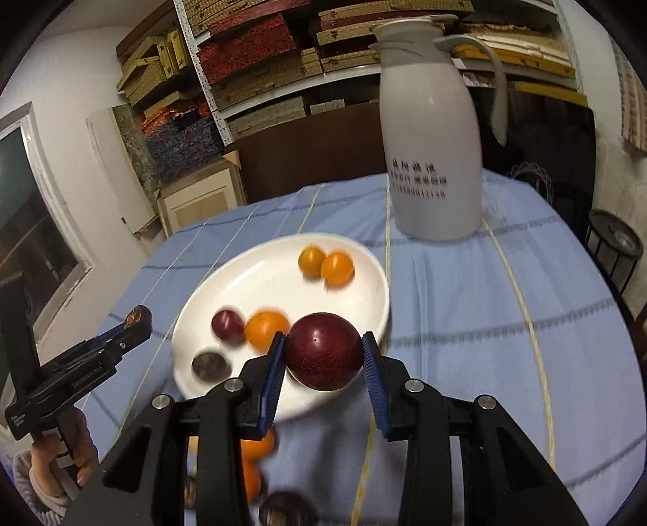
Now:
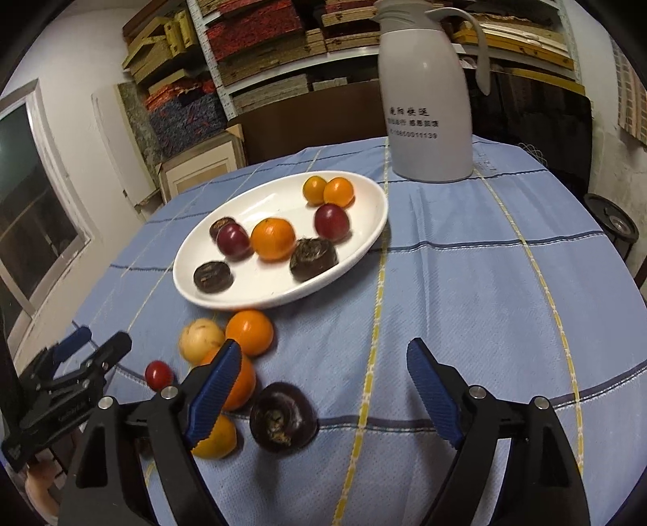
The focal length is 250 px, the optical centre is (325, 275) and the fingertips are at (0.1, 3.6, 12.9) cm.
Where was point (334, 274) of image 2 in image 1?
[330, 396]
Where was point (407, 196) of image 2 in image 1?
[411, 263]
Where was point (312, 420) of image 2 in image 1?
[312, 516]
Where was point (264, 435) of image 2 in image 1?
out of view
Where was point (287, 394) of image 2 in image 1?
[290, 504]
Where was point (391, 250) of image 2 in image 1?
[391, 343]
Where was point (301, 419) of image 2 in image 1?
[302, 521]
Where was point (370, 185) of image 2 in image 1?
[370, 263]
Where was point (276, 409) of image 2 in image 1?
[280, 512]
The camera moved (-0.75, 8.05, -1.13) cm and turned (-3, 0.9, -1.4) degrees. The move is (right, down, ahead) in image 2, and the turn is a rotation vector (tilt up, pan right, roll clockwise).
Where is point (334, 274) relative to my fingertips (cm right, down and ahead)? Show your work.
Same point in image 1: (330, 396)
Lens distortion: too large to triangulate
Estimated depth ≈ 18.6 cm
Right of the camera = (x - centre x) * depth / focal length = (334 - 325) * 18.6 / 250 = 0.7 cm
Down from the camera = (y - centre y) * depth / focal length = (274 - 275) * 18.6 / 250 = -0.1 cm
From the fingertips = (right, down, depth) - fingertips = (0.7, -0.1, 18.6) - (0.1, 3.6, 12.9) = (0.6, -3.7, 5.7) cm
Between the fingers? no
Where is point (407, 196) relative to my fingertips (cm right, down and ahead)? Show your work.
Same point in image 1: (411, 263)
Lens distortion: too large to triangulate
Estimated depth ≈ 31.3 cm
Right of the camera ≈ 11.2 cm
Down from the camera ≈ -10.8 cm
From the fingertips = (right, down, depth) - fingertips = (11.2, -10.8, 31.3) - (0.1, 3.6, 12.9) = (11.1, -14.4, 18.4) cm
Between the fingers? no
